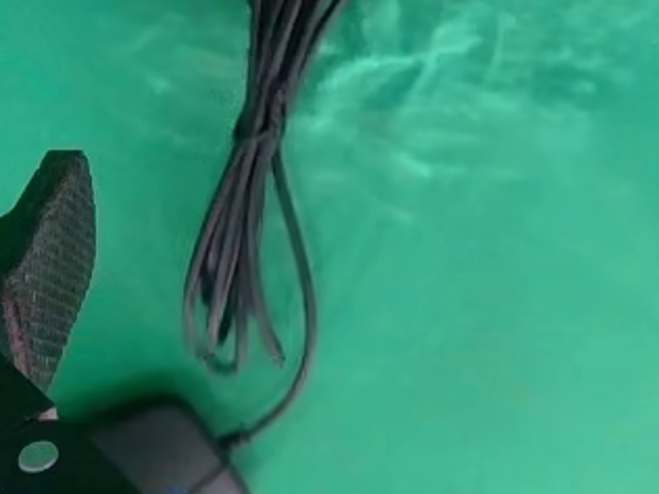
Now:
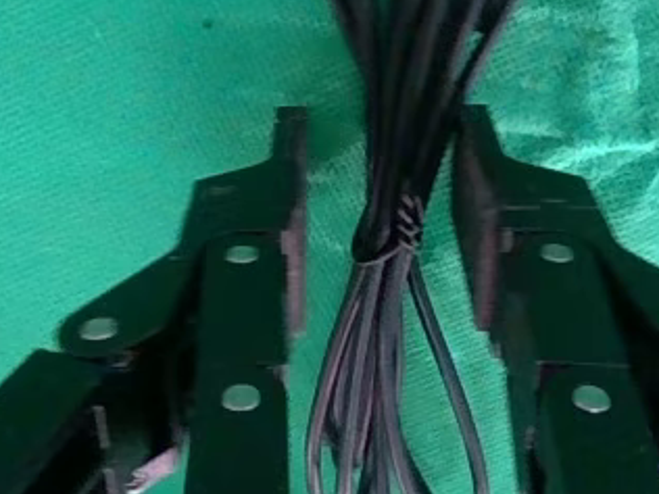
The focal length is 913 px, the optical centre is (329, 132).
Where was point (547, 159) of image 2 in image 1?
[334, 71]
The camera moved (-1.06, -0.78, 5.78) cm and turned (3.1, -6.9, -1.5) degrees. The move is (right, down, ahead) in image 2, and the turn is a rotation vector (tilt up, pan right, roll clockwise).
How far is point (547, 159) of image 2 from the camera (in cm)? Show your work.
Match in image 1: (334, 71)
Lens distortion: small
Without the rotation = (334, 71) rotated by (-3.1, 6.9, 1.5) degrees = (445, 122)
Parallax in x = 445 - 547 = -102 px
Pixels from centre = 445 - 329 = 116 px
Depth = (focal length · move right - pixels from centre · move ahead) / parallax = (913 · (-1.06) - 116 · 5.78) / (-102) = (-967.78 - 670.48) / (-102) = -1638.26 / (-102) = 16.1 cm
